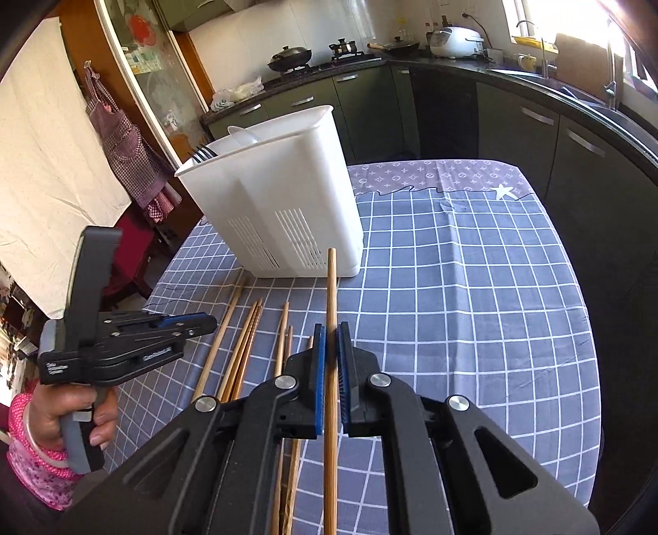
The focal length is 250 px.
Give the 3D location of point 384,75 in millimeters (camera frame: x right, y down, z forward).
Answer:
(378, -1286, 1269)

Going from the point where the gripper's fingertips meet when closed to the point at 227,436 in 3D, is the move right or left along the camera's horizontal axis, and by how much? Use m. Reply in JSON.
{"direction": "left", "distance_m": 0.031}

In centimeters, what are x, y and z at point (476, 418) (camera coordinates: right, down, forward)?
(4.2, 4.2, 5.4)

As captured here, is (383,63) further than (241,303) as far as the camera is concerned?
Yes

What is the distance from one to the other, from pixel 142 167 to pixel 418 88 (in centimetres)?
150.3

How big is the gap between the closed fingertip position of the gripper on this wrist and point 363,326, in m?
0.098

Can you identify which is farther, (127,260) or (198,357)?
(127,260)

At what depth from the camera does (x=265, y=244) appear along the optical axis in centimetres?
24.1

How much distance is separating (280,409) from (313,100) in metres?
1.741

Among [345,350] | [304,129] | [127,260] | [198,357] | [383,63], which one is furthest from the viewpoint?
[383,63]

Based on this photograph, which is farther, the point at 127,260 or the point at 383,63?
the point at 383,63

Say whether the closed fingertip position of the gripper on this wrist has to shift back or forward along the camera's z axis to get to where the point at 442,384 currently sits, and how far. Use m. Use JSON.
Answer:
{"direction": "forward", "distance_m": 0.038}

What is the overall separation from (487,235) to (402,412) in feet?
0.833

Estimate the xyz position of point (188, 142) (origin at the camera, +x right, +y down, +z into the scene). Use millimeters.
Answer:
(-795, -739, 1157)

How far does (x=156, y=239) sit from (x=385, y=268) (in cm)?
155.2

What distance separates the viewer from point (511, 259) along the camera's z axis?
21.4 cm

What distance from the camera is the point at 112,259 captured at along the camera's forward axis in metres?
0.124

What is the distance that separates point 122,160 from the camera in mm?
837

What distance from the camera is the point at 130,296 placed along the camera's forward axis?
1.099 m

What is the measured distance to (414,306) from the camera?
21.8 centimetres

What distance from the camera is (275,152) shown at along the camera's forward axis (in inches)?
6.13

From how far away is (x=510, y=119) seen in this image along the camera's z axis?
1.817 ft

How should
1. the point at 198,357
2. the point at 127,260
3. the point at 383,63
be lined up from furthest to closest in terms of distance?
the point at 383,63 > the point at 127,260 > the point at 198,357

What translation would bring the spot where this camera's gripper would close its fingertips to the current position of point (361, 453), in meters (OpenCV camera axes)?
(0.024, 0.098, 0.023)

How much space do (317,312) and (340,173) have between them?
0.131 meters

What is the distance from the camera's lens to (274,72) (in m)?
1.543

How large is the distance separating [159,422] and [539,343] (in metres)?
0.392
